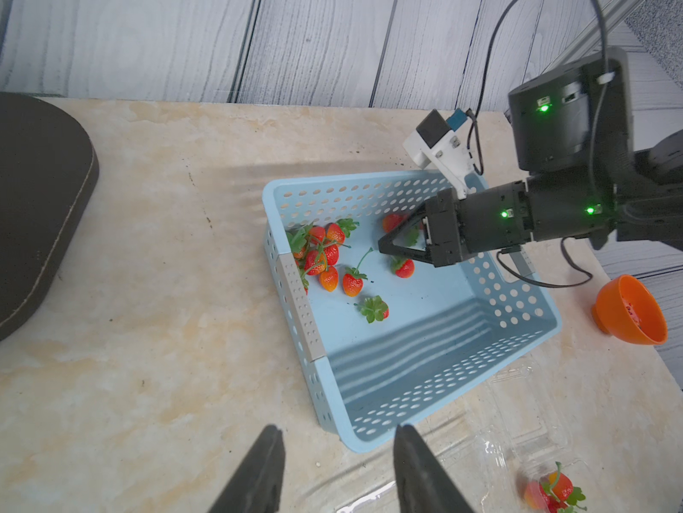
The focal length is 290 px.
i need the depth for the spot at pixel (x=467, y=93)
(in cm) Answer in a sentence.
Measured from the camera, the spot at pixel (x=467, y=93) is 59.6cm away.

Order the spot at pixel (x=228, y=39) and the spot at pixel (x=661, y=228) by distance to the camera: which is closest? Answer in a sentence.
Of the spot at pixel (x=228, y=39) and the spot at pixel (x=661, y=228), the one in front from the camera's view is the spot at pixel (x=661, y=228).

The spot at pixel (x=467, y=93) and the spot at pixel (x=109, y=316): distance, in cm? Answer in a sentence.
The segment joining the spot at pixel (x=467, y=93) and the spot at pixel (x=109, y=316) has a length of 67.3cm.

